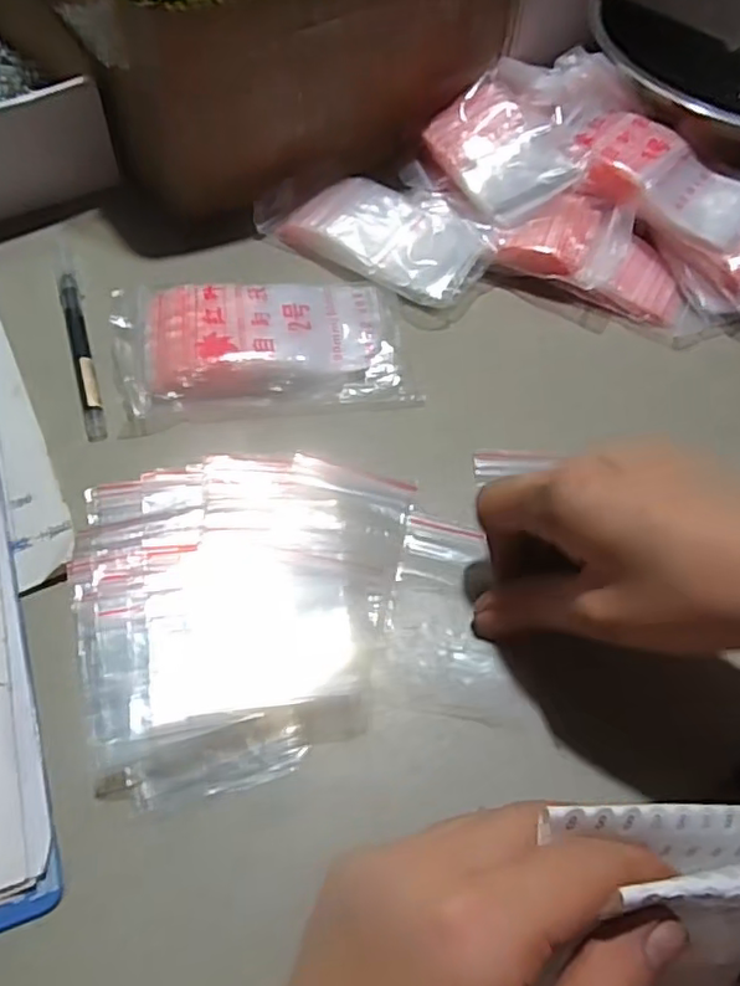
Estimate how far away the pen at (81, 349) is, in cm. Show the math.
Edges: (63, 262), (98, 441)
True span parallel to the image plane ≈ 9.6 cm
Span in pixels = √((98 − 63)² + (441 − 262)²) = 182 px
Focal length ≈ 710 px
Depth = focal length × true span ÷ span in pixels = 710 × 9.6 ÷ 182 = 37.5 cm
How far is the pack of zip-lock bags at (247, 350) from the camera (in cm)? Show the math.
Edges: (113, 364), (399, 334)
True span parallel to the image plane ≈ 15.1 cm
Span in pixels = √((399 − 113)² + (364 − 334)²) = 288 px
Depth = focal length × true span ÷ span in pixels = 710 × 15.1 ÷ 288 = 37.2 cm
